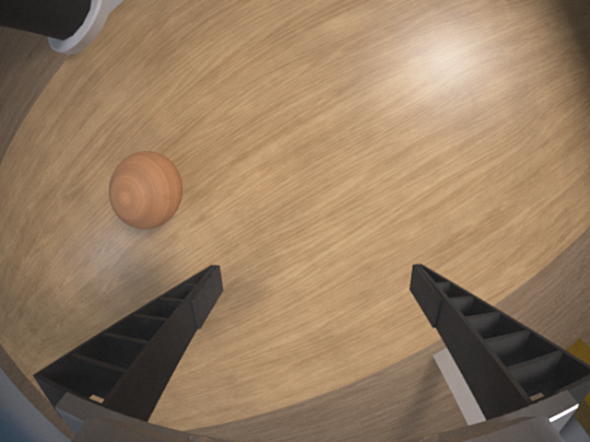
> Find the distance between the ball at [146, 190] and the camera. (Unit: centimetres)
19.0 centimetres
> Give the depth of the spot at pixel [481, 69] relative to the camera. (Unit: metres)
0.204 metres
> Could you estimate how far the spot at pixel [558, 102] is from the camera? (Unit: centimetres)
20.2 centimetres
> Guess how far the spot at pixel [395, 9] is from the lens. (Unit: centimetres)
19.4 centimetres
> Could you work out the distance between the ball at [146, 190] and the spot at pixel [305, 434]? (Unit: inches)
81.6 inches
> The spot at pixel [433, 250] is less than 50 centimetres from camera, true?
yes
